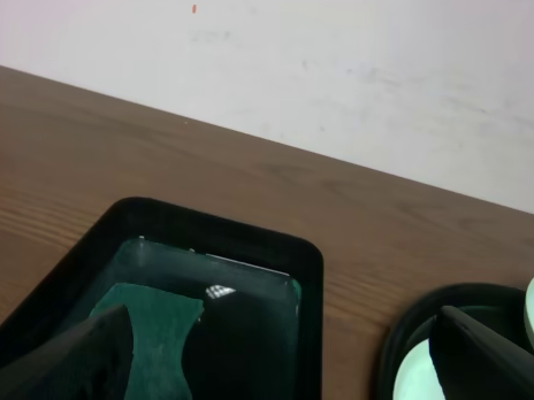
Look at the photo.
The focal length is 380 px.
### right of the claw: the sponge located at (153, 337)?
No.

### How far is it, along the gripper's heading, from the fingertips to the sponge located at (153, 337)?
0.101 m.

